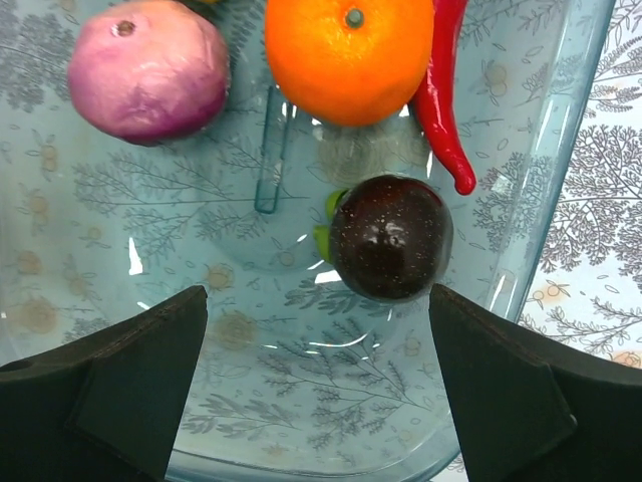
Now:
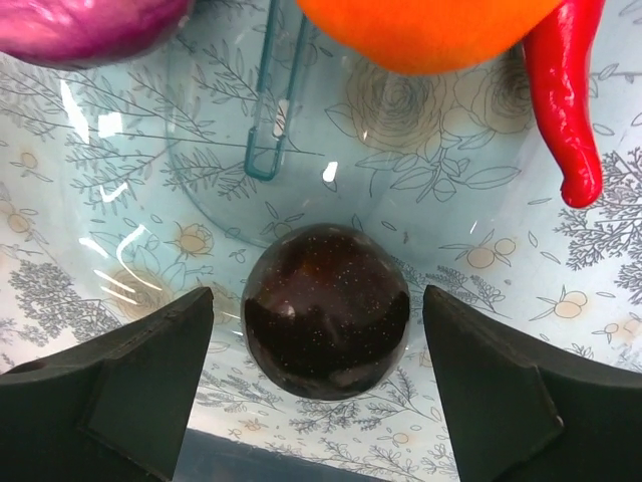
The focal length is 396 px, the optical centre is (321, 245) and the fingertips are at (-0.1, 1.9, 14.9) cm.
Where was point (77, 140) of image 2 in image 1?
[133, 212]
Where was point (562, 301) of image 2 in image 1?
[497, 280]
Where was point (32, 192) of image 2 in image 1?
[94, 258]
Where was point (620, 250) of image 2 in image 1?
[522, 233]
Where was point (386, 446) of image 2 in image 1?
[394, 447]
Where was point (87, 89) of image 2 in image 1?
[144, 176]
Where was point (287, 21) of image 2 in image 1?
[277, 116]
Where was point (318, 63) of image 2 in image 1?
[299, 139]
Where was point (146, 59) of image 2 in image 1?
[186, 150]
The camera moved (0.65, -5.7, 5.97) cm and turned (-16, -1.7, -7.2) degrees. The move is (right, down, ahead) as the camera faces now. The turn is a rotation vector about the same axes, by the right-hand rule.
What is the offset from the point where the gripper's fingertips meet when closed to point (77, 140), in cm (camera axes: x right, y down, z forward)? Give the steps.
In image 1: (133, 212)
Lens distortion: small
Without the rotation = (133, 212) rotated by (16, 1.7, 7.2) degrees = (147, 72)
Disparity in x = 147 - 77 = 70 px
Pixels from centre = 147 - 321 = -174 px
Depth = (focal length * move right - pixels from centre * move ahead) / disparity = (396 * 0.65 - (-174) * 5.97) / 70 = (257.4 - (-1038.78)) / 70 = 1296.18 / 70 = 18.5 cm
Right of the camera: about -11.5 cm
Down from the camera: about -5.0 cm
Offset = (right, down, depth) - fingertips = (-11.5, -5.0, 18.5) - (-0.1, 1.9, 14.9) = (-11.4, -6.9, 3.6) cm
Between the fingers? no
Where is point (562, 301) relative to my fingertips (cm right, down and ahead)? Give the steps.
In image 1: (497, 280)
Lens distortion: small
Without the rotation = (497, 280) rotated by (16, 1.7, 7.2) degrees = (514, 192)
Disparity in y = 192 - 301 = -109 px
Pixels from centre = 192 - 245 = -53 px
Depth = (focal length * move down - pixels from centre * move ahead) / disparity = (396 * (-5.7) - (-53) * 5.97) / (-109) = (-2257.2 - (-316.41)) / (-109) = -1940.79 / (-109) = 17.8 cm
Right of the camera: about 11.0 cm
Down from the camera: about 2.6 cm
Offset = (right, down, depth) - fingertips = (11.0, 2.6, 17.8) - (-0.1, 1.9, 14.9) = (11.1, 0.7, 2.9) cm
Between the fingers? no
